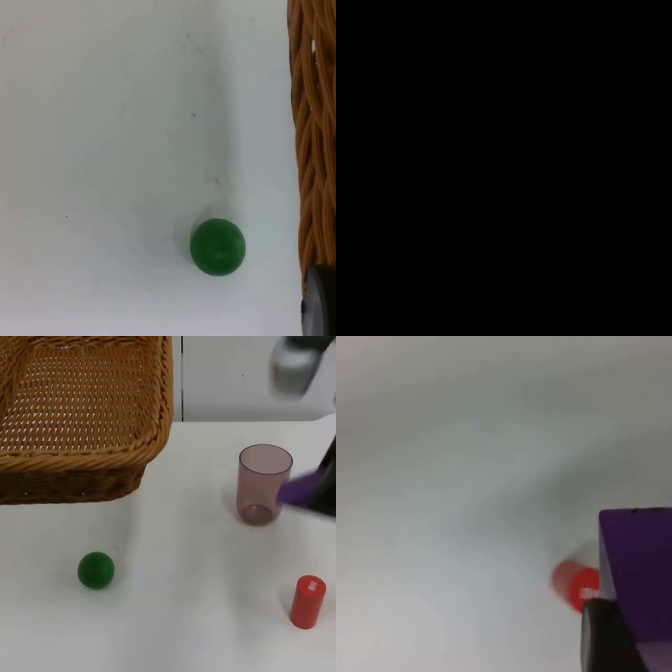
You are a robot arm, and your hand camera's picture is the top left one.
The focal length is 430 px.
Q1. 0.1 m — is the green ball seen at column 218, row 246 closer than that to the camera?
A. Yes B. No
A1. B. No

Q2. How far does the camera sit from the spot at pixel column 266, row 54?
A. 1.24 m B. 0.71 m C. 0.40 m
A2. C. 0.40 m

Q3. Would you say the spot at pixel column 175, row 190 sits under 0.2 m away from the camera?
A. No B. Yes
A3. A. No

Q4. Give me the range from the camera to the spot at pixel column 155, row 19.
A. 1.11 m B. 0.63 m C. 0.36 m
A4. C. 0.36 m

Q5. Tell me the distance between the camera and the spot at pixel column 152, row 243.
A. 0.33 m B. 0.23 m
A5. A. 0.33 m

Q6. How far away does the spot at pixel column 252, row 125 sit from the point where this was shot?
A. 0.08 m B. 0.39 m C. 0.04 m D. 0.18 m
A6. B. 0.39 m

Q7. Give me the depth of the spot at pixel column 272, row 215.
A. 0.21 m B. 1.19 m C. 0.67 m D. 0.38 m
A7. D. 0.38 m

